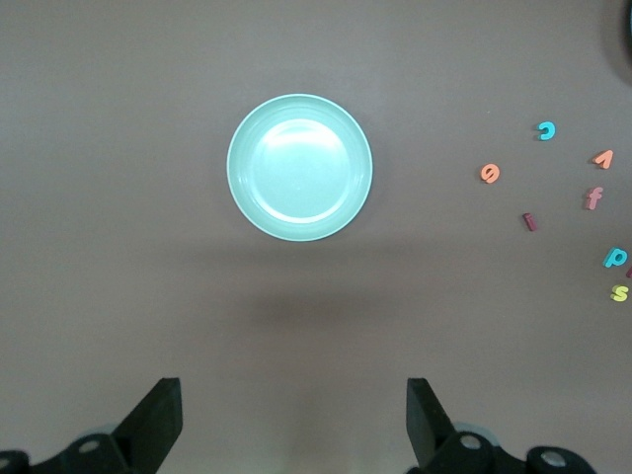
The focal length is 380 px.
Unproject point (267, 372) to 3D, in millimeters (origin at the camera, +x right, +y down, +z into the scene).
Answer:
(-82, 206, 599)

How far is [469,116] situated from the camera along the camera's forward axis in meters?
0.530

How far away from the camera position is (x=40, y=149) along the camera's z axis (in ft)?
1.738

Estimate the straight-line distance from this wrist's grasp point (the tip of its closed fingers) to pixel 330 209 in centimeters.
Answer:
39.6

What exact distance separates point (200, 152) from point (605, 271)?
0.626 metres

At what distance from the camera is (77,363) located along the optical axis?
592 millimetres

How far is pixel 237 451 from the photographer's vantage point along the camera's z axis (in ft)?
2.055

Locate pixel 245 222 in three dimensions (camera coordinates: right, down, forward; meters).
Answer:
(-0.107, -0.027, 0.554)

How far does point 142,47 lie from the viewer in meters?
0.506

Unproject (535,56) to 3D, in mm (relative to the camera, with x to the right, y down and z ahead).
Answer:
(295, -251, 516)

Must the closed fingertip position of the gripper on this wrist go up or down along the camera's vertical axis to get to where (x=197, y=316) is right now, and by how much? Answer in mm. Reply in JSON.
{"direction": "down", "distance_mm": 52}

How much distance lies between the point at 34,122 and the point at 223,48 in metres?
0.282

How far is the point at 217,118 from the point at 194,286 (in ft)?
0.810

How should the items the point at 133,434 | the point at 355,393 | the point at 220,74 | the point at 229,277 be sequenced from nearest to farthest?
1. the point at 133,434
2. the point at 220,74
3. the point at 229,277
4. the point at 355,393

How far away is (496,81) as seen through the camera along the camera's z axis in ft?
1.711

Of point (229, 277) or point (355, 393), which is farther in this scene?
point (355, 393)

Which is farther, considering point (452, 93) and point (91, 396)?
point (91, 396)

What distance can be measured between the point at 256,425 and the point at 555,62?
69.6 cm

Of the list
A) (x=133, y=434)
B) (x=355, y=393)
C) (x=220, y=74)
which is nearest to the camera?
(x=133, y=434)

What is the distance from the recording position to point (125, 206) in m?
0.547

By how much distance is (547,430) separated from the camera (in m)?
0.627

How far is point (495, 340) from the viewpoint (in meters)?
0.595

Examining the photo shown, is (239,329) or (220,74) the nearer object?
(220,74)

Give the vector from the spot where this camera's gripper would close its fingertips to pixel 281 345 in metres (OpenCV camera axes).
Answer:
(-0.047, 0.098, 0.426)

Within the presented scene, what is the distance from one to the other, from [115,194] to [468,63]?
0.525 meters

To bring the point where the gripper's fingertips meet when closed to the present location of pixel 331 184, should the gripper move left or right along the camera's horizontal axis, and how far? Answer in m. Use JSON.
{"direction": "right", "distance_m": 0.027}

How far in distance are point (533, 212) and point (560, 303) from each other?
0.498 ft
